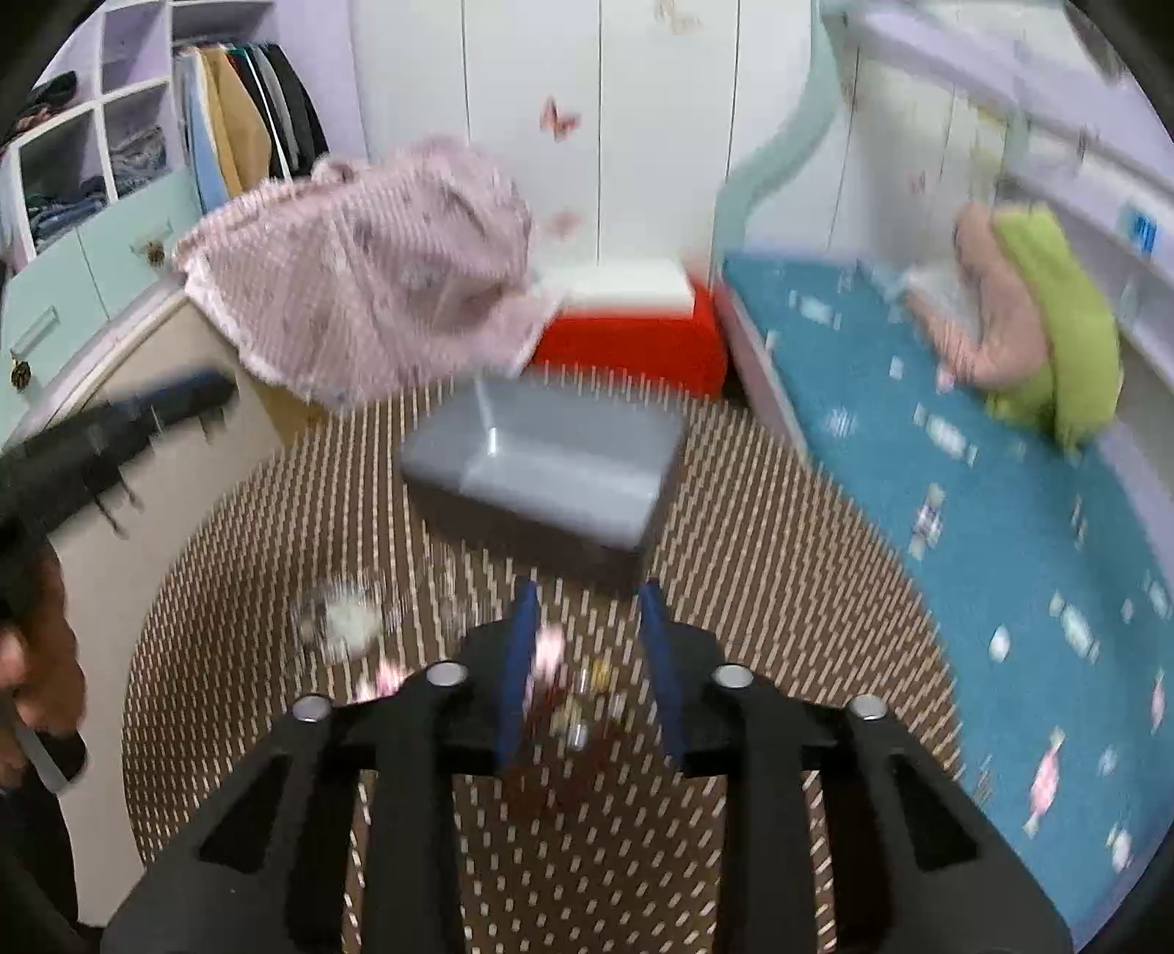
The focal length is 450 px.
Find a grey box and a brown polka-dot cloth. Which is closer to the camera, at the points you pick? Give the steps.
Grey box: pixel (556, 478), depth ≈ 30.3 cm
Brown polka-dot cloth: pixel (764, 555), depth ≈ 25.8 cm
Depths: 25.8 < 30.3
Closer to the camera: brown polka-dot cloth
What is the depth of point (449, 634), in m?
0.23
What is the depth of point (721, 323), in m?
1.29
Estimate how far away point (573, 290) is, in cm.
122.4
